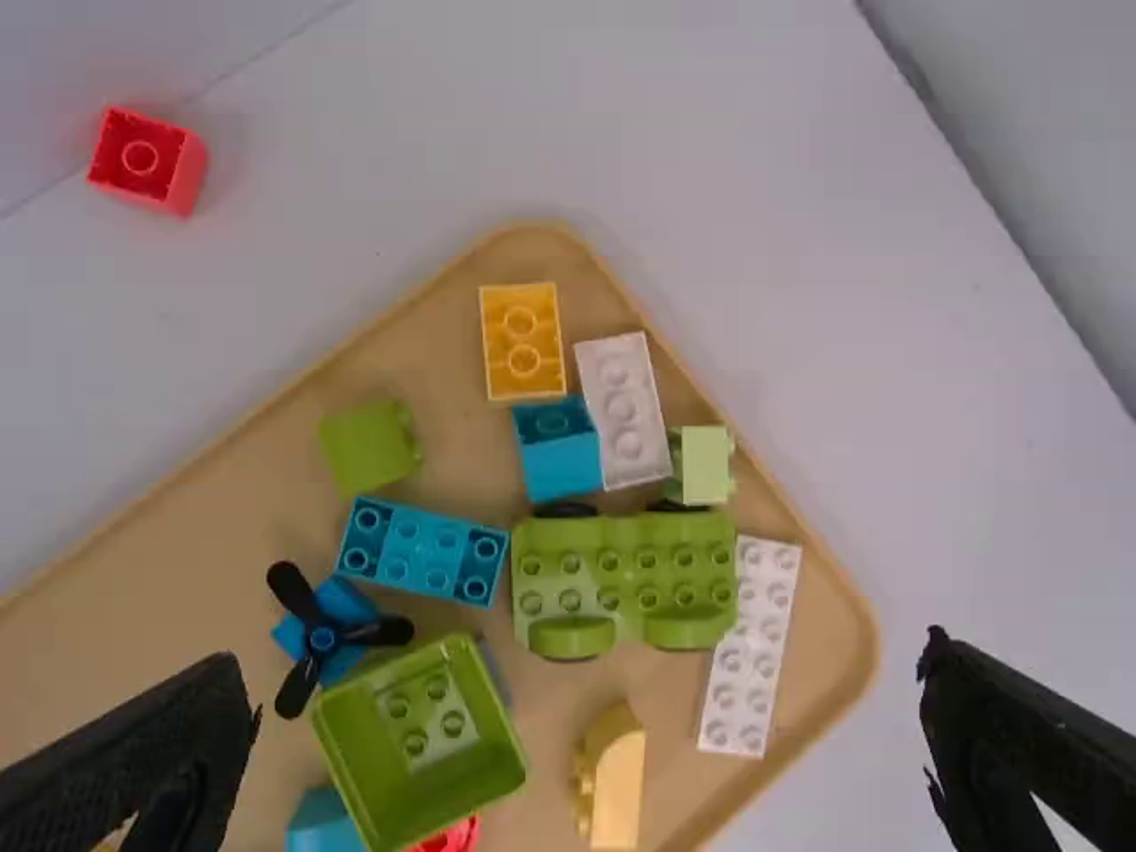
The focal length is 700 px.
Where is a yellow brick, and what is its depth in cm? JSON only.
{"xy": [520, 339], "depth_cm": 29.0}
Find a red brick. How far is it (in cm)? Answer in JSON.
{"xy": [148, 160], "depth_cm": 28.0}
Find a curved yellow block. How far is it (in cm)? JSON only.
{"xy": [615, 781], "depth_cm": 27.9}
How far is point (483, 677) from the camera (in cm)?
25.8
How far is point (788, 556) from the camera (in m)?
0.31
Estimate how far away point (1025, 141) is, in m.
0.34
